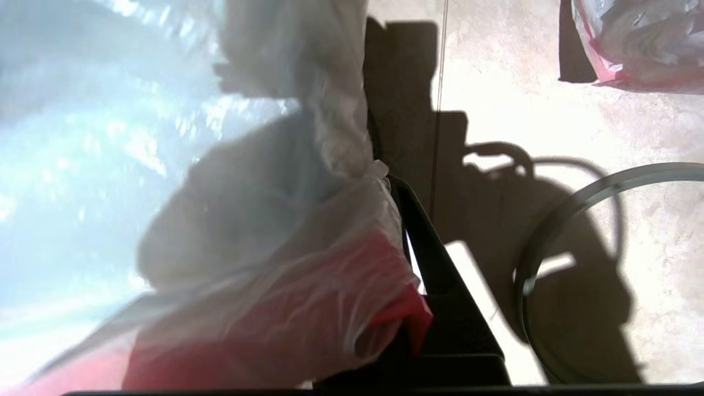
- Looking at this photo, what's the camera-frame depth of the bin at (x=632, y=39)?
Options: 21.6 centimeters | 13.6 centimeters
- 21.6 centimeters
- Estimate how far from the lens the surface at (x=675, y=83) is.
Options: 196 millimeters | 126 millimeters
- 196 millimeters
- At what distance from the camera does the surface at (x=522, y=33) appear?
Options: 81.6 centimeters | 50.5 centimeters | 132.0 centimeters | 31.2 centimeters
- 31.2 centimeters
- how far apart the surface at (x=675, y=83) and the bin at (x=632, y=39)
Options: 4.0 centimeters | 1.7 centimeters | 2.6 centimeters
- 4.0 centimeters
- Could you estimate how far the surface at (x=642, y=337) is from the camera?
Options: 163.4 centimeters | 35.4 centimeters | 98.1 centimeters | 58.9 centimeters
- 35.4 centimeters
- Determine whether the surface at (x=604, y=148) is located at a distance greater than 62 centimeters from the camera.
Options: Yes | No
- No
